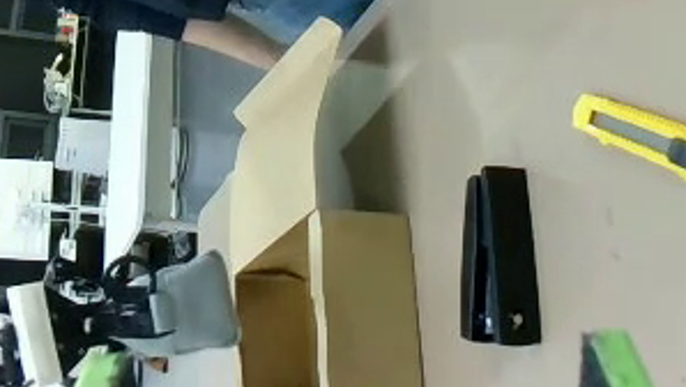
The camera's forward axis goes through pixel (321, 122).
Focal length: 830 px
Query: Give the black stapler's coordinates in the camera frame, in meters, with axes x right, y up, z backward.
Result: [0.117, -0.108, -0.521]
